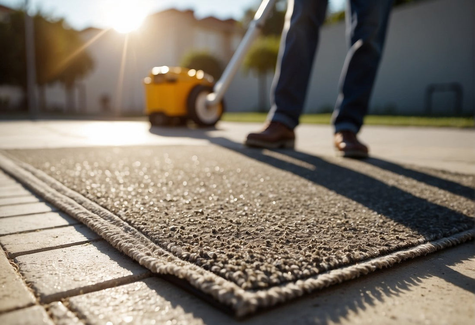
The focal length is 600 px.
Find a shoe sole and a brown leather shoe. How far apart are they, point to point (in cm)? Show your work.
Shoe sole: pixel (270, 144), depth ≈ 277.5 cm
Brown leather shoe: pixel (272, 137), depth ≈ 276.4 cm
Gap in the image plane ≈ 3.3 cm
Depth gap = 277.5 − 276.4 = 1.1 cm
Straight-line distance = √(gap in the image plane² + depth gap²) = √(3.3² + 1.1²) = 3.5 cm
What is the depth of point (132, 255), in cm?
150.5
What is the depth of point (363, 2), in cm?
258.5
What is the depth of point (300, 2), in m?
2.707
